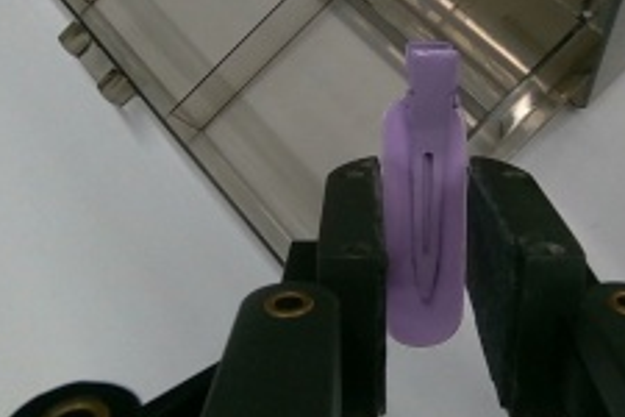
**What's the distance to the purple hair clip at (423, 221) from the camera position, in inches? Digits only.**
3.6

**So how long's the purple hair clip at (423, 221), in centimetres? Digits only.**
4.7

